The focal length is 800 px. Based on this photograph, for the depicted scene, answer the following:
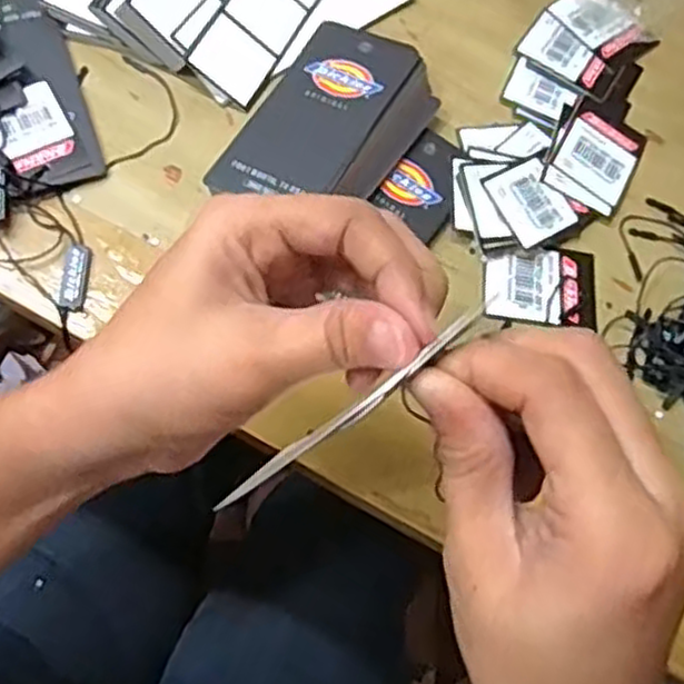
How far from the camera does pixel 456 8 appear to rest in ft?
1.318

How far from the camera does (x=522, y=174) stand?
360 millimetres

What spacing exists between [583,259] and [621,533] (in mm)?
210

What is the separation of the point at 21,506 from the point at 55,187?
0.503 ft

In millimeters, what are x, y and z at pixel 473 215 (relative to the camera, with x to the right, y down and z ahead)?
(57, -56, 353)

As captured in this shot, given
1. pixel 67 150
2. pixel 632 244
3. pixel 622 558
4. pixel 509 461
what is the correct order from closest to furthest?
pixel 622 558 < pixel 509 461 < pixel 67 150 < pixel 632 244

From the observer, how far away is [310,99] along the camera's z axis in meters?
0.348

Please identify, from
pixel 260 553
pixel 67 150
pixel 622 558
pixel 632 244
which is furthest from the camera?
pixel 260 553

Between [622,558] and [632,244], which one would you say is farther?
[632,244]

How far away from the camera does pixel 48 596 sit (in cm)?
50.8

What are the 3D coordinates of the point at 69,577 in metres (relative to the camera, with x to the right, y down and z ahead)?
(-0.174, 0.148, 0.519)

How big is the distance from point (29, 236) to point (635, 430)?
0.249 metres

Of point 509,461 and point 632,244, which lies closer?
point 509,461

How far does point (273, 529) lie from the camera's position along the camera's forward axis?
541mm

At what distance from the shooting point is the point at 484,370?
19.4 centimetres

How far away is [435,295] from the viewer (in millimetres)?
217

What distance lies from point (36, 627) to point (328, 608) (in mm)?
179

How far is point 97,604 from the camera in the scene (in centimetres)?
53.0

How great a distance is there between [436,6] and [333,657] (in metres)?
0.384

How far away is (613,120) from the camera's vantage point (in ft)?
1.284

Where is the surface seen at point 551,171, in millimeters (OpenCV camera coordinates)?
(95, -79, 367)

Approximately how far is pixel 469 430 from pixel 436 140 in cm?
20.4

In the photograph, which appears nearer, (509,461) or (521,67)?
(509,461)
